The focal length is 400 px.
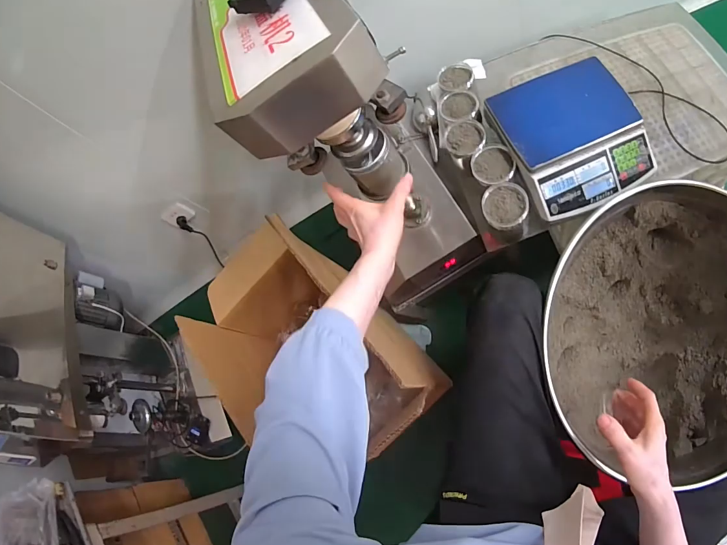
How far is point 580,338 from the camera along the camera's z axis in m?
0.755

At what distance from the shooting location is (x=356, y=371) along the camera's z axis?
450 millimetres

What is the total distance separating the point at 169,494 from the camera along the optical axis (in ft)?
4.247

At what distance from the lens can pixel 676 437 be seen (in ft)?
1.955

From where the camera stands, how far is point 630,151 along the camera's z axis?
0.610m

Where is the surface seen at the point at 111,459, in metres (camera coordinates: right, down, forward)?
(-1.085, 0.805, 1.314)

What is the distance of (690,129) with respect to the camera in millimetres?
637

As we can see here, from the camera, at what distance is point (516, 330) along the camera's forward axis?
0.535 meters

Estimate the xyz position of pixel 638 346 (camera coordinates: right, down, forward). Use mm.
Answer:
(588, 174, 709)

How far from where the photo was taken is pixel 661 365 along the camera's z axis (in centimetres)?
66.2

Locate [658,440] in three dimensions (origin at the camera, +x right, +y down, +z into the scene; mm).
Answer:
(335, 207, 342)

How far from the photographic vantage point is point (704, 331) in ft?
1.867
